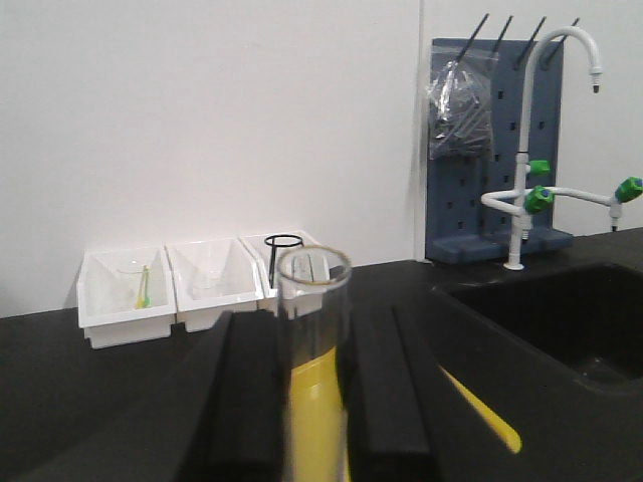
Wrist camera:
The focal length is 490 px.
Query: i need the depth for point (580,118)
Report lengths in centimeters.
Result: 138.7
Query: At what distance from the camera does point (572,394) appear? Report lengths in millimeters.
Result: 713
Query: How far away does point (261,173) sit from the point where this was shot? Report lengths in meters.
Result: 1.108
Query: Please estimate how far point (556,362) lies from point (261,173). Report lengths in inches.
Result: 26.5
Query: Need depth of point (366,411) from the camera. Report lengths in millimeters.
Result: 79
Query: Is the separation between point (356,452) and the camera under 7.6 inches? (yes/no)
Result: yes
